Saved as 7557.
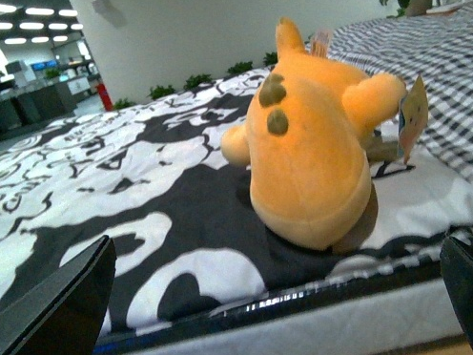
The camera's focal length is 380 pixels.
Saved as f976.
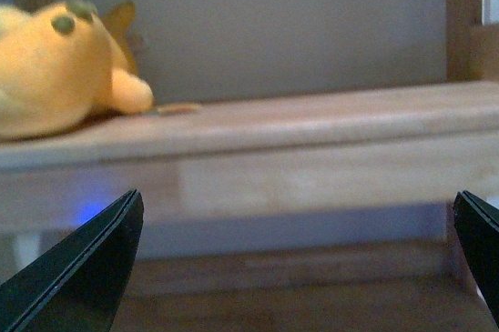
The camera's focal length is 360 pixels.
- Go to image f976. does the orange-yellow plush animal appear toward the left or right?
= left
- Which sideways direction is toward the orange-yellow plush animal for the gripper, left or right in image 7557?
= right
